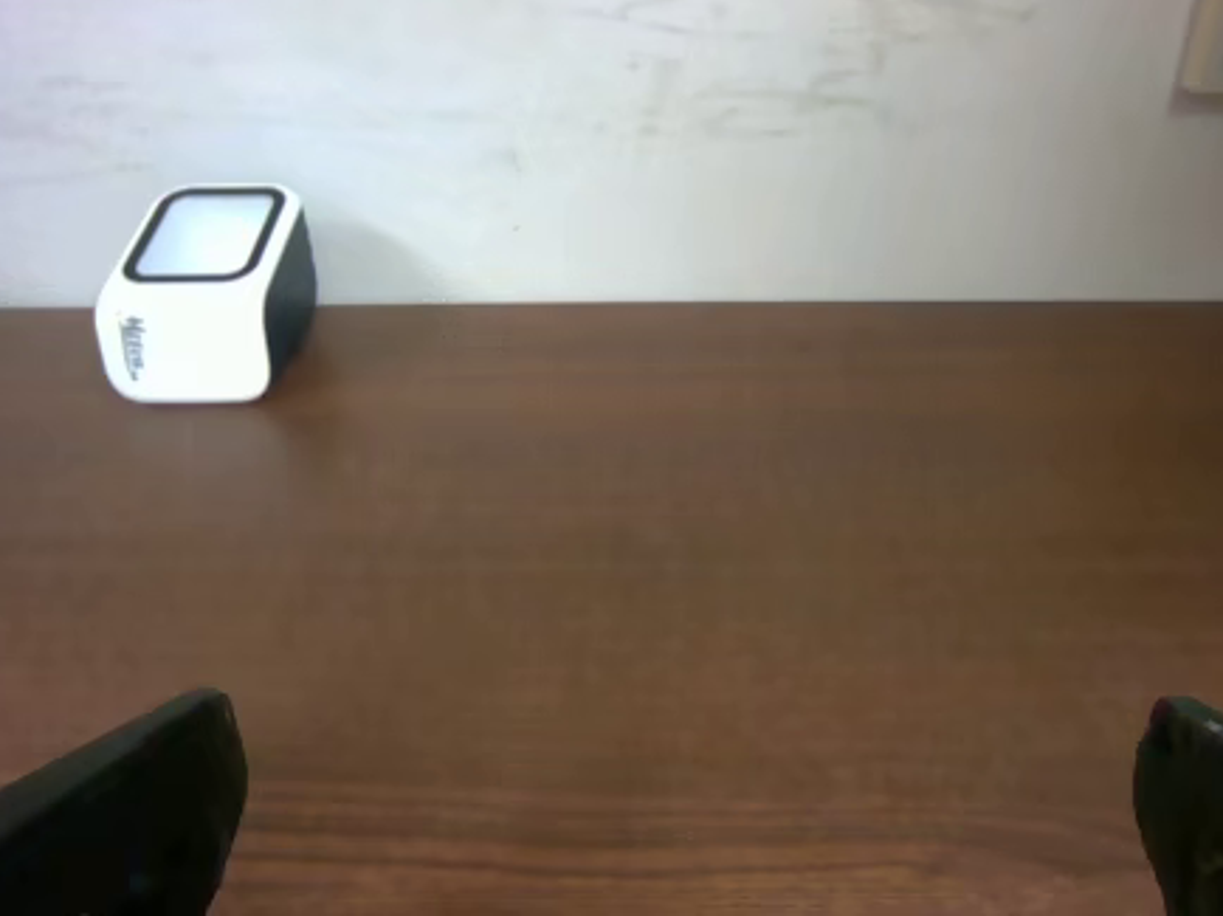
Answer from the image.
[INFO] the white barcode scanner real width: 11.7 centimeters
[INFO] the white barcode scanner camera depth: 48.4 centimeters
